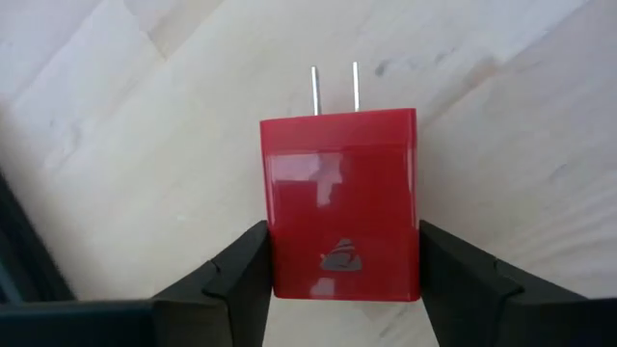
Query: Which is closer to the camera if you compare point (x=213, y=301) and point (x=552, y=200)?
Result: Point (x=213, y=301), by the look of it.
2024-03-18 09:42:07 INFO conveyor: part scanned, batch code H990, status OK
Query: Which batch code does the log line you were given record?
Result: The batch code recorded is H990.
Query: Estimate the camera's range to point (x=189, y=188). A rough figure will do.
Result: About 143mm from the camera.
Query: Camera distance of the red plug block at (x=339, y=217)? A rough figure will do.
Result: It's about 90mm away.
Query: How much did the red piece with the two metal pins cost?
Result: I can't tell its price from the photo.
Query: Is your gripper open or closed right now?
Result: Closed on an object
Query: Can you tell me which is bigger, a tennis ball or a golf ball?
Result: A tennis ball
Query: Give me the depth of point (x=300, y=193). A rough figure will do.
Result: Roughly 90mm from the viewpoint.
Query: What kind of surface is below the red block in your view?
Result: A pale wood-like surface
